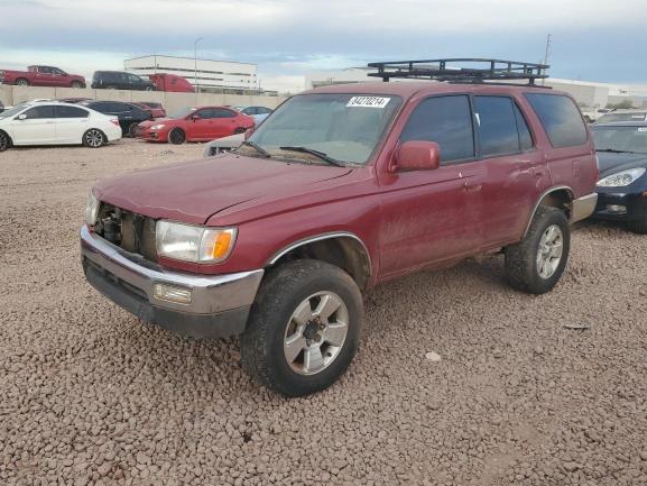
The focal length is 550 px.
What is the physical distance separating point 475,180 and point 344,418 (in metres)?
2.07

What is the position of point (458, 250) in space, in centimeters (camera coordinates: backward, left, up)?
(-423, -103, -6)

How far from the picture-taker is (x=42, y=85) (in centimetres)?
3409

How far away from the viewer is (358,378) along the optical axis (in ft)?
11.9

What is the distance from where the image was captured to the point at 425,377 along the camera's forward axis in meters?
3.68

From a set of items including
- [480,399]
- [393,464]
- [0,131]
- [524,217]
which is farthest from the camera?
[0,131]

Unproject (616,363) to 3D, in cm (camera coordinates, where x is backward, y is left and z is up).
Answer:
(-388, -206, -85)

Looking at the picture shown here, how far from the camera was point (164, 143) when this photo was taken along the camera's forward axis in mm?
19782

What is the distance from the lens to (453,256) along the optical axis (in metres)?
4.22

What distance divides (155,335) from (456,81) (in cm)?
331

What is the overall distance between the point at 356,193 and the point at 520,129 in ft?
7.01

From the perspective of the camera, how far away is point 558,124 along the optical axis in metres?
5.21

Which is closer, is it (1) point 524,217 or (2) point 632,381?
(2) point 632,381

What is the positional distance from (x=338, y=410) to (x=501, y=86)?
3130 millimetres

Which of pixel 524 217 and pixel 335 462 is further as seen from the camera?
pixel 524 217

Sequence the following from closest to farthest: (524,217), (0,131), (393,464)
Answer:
(393,464)
(524,217)
(0,131)

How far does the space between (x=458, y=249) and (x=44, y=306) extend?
3.38 metres

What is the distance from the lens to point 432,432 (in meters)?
3.09

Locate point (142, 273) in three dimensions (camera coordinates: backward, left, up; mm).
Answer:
(-3081, 1000, -168)

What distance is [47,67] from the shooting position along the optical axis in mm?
34735

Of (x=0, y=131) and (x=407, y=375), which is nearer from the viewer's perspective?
(x=407, y=375)

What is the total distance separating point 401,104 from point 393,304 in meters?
1.80

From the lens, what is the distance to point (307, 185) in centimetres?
328
